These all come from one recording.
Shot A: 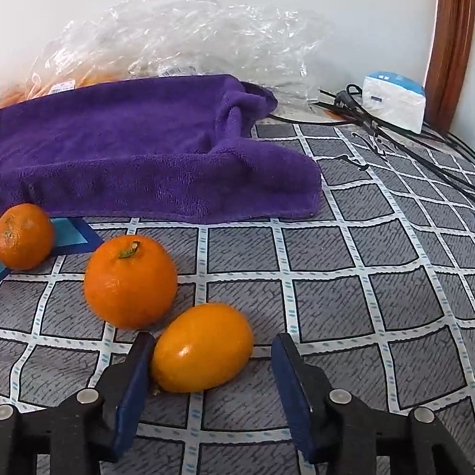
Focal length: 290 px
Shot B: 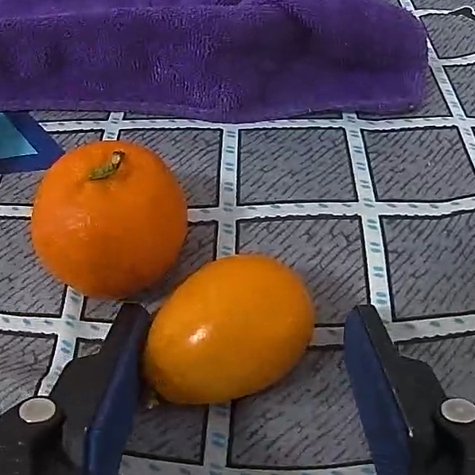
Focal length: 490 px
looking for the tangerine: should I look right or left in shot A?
left
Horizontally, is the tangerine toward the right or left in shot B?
left
